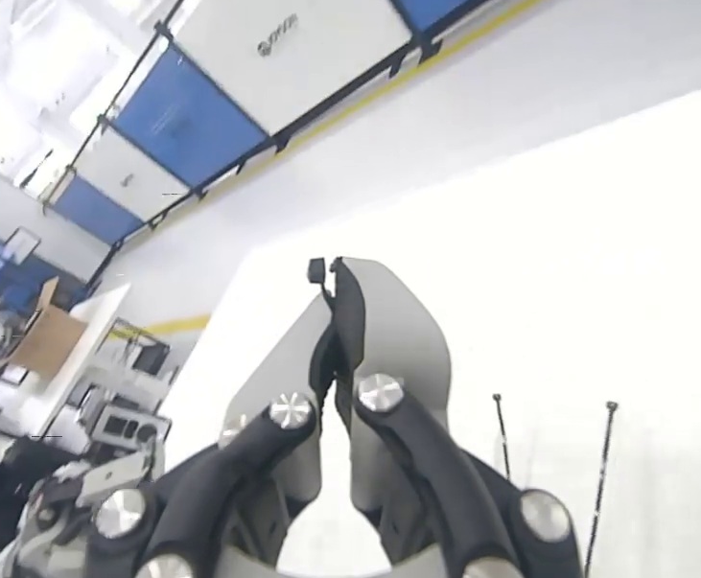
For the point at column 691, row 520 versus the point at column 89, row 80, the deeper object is the point at column 89, row 80.
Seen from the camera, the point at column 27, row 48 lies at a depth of 4518 mm.
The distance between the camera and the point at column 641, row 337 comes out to 281 mm.
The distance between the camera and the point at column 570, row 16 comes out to 1682 mm.
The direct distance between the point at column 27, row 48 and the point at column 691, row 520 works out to 6107 mm.
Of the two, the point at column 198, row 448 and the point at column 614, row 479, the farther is the point at column 198, row 448.
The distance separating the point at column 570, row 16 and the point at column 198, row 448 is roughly 2026 mm.
